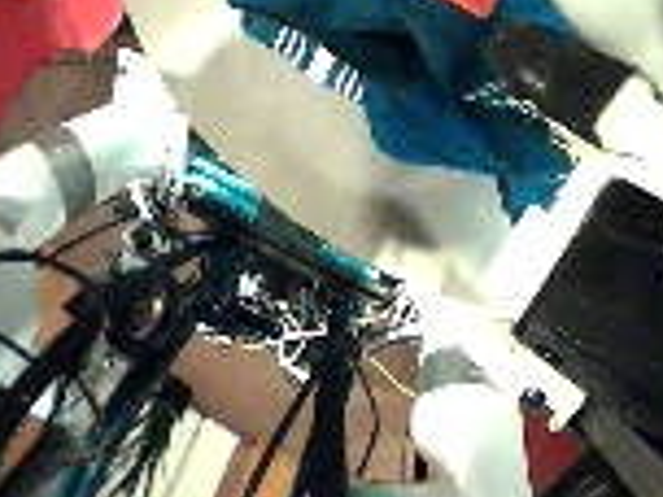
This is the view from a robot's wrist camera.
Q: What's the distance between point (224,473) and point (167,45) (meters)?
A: around 3.413 m
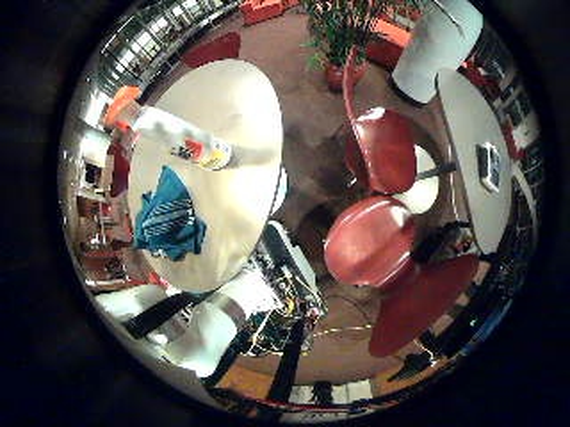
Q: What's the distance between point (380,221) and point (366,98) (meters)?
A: around 1.278 m
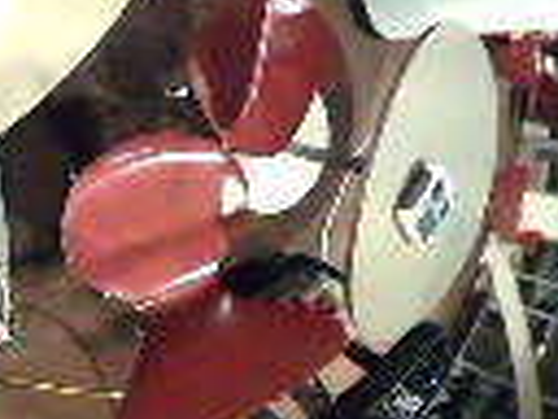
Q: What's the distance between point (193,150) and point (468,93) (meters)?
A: around 0.888 m
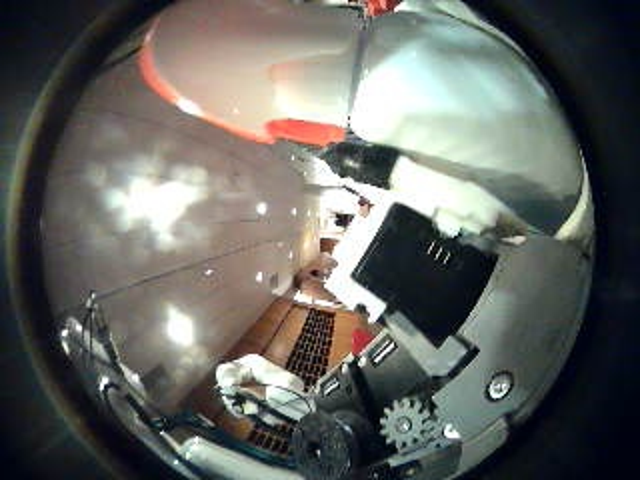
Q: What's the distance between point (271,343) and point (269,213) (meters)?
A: around 2.998 m
